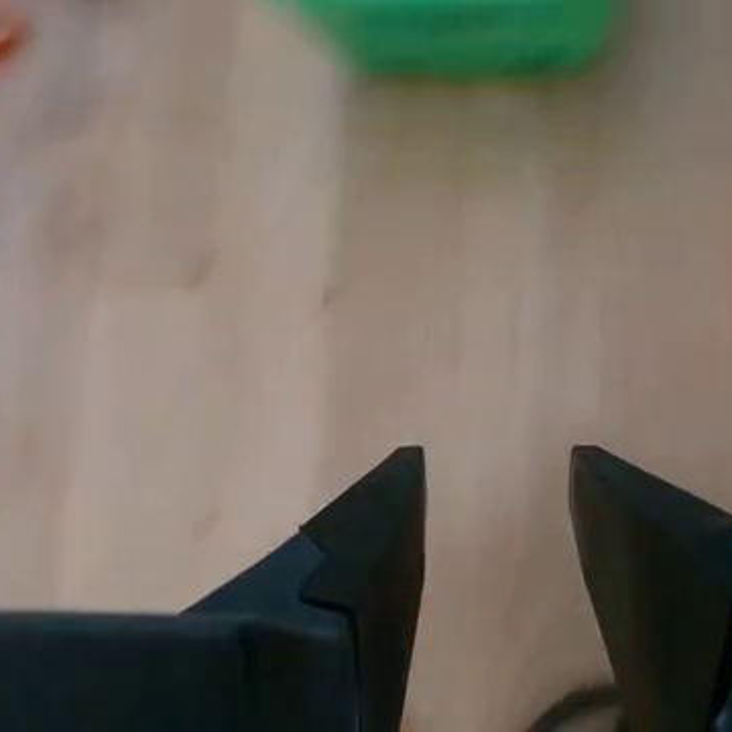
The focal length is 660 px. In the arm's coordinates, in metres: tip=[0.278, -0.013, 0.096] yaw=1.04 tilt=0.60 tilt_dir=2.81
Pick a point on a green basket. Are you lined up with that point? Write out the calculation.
Green basket: pixel (399, 37)
Spot straight below the gripper: (515, 508)
Gap right in the image ≈ -0.034 m
Gap up in the image ≈ 0.154 m
Image right, in the arm's axes = (cos(yaw), sin(yaw)) = (cos(1.04), sin(1.04)) = (0.506, 0.862)
Image up, in the arm's axes = (-sin(yaw), cos(yaw)) = (-0.862, 0.506)
Move = gap right * image right + gap up * image up = -0.034 * (0.506, 0.862) + 0.154 * (-0.862, 0.506) = (-0.150, 0.049) m
New position = tip + move = (0.278, -0.013) + (-0.150, 0.049) = (0.128, 0.036) m
Distance to move = sqrt((-0.150)^2 + 0.049^2) = 0.158 m
Lined up (within 0.02 m)? 0.158 >= 0.02, so no
